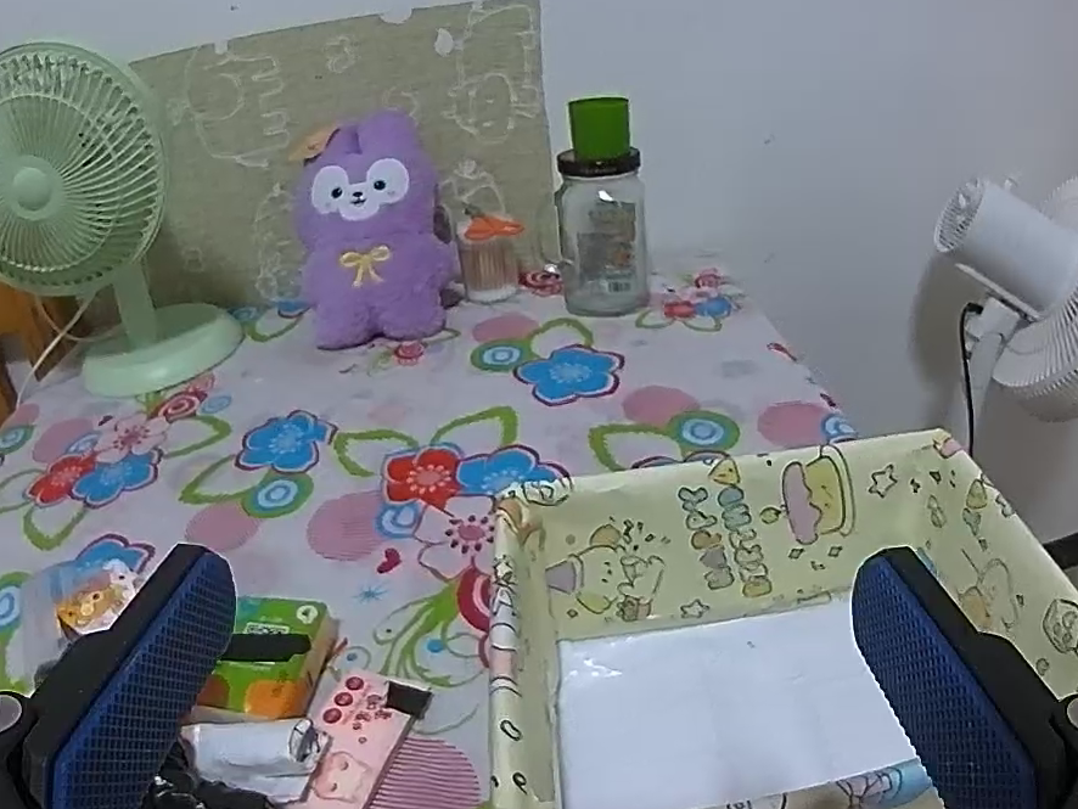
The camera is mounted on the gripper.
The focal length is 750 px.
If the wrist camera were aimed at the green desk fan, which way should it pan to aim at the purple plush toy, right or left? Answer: right
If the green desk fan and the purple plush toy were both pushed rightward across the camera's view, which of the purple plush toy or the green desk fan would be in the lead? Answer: the purple plush toy
